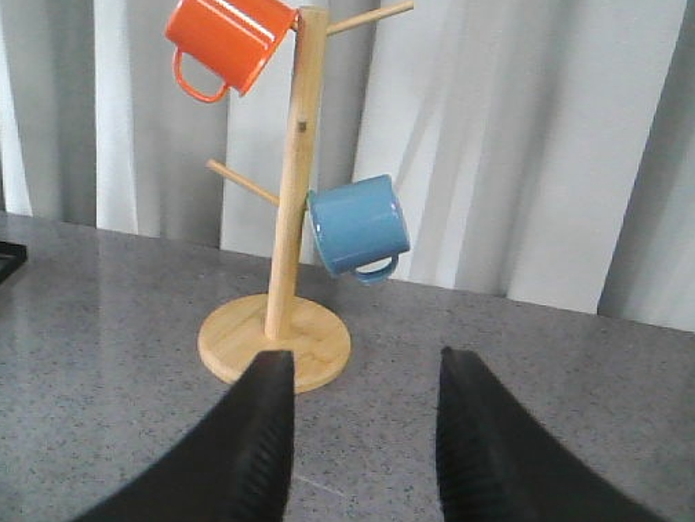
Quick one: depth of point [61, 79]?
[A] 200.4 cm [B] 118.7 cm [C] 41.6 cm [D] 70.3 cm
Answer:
[D] 70.3 cm
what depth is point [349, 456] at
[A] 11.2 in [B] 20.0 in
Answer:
[B] 20.0 in
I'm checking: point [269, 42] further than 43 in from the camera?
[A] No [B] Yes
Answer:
[A] No
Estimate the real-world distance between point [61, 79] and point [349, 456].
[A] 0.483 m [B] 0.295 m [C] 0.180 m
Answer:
[A] 0.483 m
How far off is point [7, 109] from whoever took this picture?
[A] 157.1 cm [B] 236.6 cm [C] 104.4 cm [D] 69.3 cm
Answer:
[D] 69.3 cm
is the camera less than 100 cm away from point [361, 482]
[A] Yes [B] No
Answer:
[A] Yes
